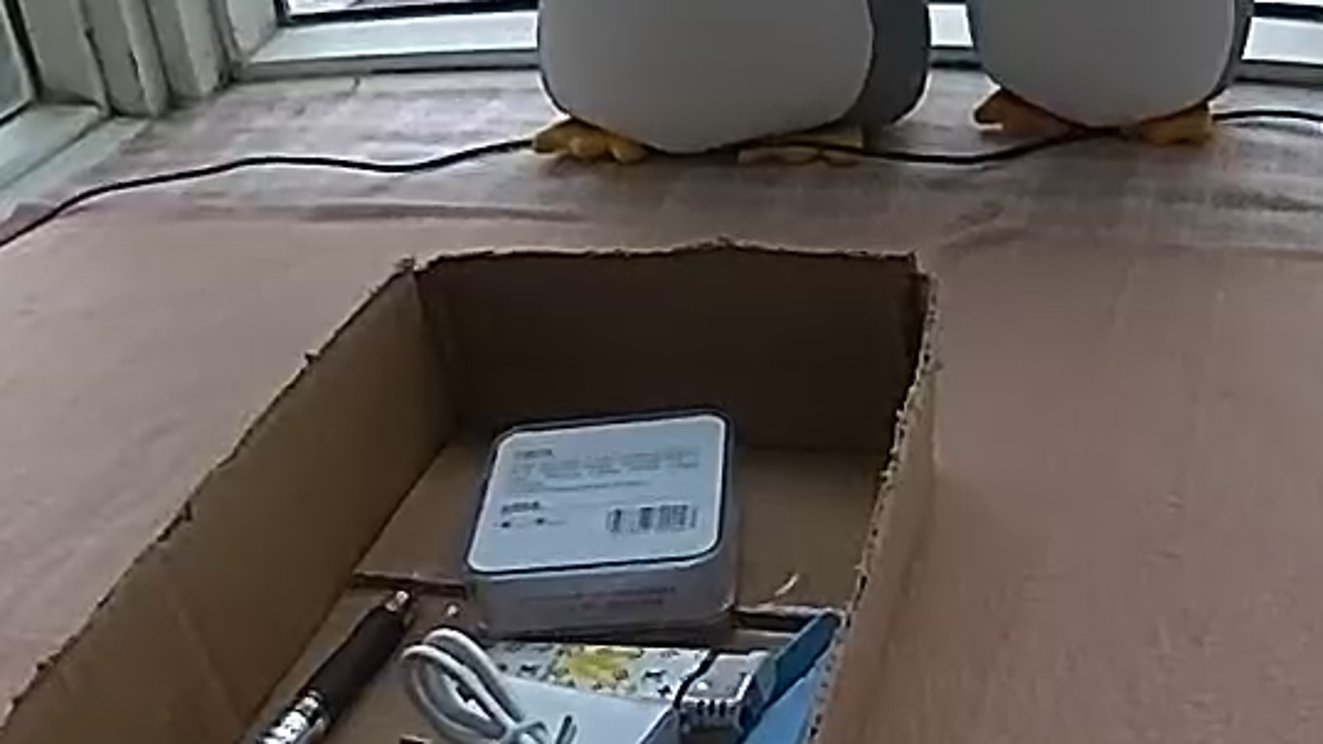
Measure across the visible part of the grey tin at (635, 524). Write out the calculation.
True size: about 7.1 cm
Opposite edges: (474, 524), (740, 524)
Size in pixels = 740 - 474 = 266 px
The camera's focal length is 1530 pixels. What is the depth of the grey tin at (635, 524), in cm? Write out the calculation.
Depth = focal length * true size / size in pixels = 1530 * 7.1 / 266 = 40.8 cm
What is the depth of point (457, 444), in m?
0.482
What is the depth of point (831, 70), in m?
0.640
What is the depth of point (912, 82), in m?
0.658
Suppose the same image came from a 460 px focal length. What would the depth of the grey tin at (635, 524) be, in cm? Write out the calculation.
Depth = focal length * true size / size in pixels = 460 * 7.1 / 266 = 12.3 cm
